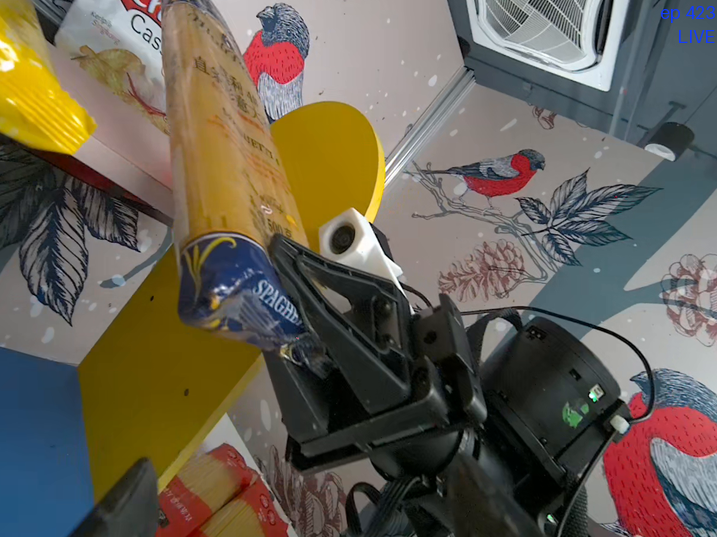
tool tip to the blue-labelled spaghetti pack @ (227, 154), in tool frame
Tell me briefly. Estimate: 2.9 centimeters left, 4.3 centimeters up and 10.5 centimeters forward.
